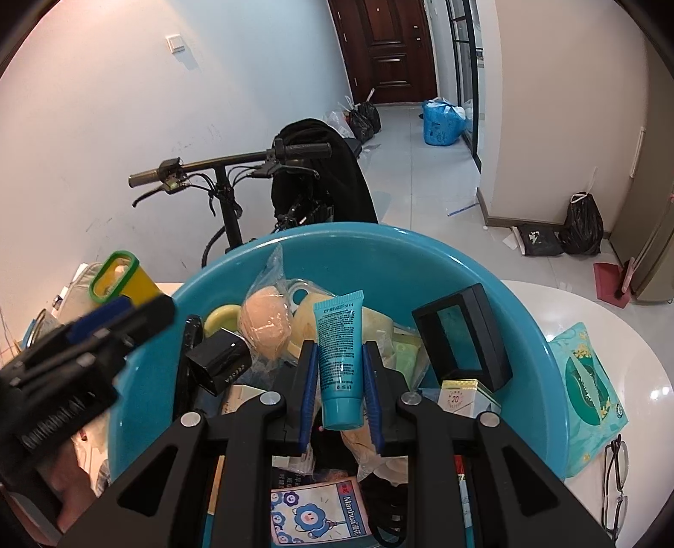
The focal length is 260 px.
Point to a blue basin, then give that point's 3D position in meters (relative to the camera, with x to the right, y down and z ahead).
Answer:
(380, 256), at (0.036, -0.014, 0.220)

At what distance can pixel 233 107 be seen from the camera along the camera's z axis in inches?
41.69

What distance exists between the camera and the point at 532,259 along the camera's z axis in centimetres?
109.6

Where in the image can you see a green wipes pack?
(589,385)

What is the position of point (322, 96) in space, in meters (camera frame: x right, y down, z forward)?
(-0.140, -1.706, 2.110)

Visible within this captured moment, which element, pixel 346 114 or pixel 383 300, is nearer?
pixel 383 300

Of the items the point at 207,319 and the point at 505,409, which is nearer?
the point at 505,409

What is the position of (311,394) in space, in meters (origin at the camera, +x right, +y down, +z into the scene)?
(-0.009, 0.043, 0.087)

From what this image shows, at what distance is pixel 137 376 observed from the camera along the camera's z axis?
0.586 ft

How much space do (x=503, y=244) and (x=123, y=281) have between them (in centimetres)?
152.4

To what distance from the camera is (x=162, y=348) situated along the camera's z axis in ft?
0.677

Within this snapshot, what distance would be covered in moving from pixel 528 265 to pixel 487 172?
54.9 centimetres

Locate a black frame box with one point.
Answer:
(463, 338)

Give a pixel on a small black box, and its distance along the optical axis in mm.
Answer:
(220, 365), 157 mm

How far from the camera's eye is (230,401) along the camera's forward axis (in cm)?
14.7

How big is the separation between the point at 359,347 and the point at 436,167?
6.672ft

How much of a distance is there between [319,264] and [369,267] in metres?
0.046

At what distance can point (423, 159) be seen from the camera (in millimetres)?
1916

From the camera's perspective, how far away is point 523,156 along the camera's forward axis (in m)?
0.928

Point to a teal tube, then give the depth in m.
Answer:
(340, 350), 0.116 m

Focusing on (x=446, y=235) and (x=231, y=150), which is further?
(x=446, y=235)

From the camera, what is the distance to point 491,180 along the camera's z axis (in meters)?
1.155
